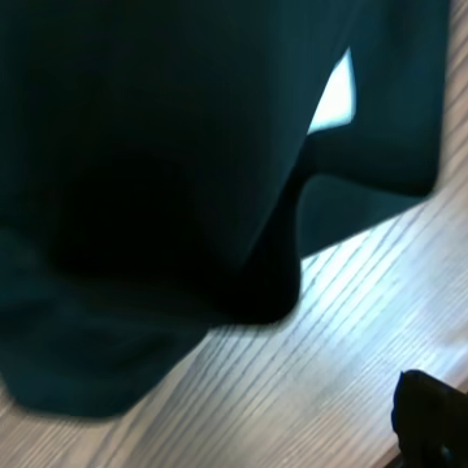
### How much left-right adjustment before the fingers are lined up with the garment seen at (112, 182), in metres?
About 0.040 m to the left, I think.

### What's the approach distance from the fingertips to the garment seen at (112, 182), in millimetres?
It's 124 mm.

